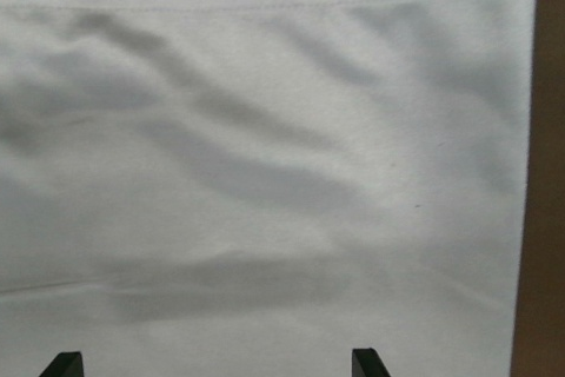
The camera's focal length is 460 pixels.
What's the left-right and up-down distance between where the gripper is pointing and the cloth @ (214, 189)? Reply in plain English. -> Pointing the fingers straight at the cloth @ (214, 189) calls for a shift of 0.6 centimeters to the left and 5.3 centimeters up.
Moving forward 8 centimeters along where it's aimed, does the hand stay short of the cloth @ (214, 189)? Reply YES or NO. -> NO.
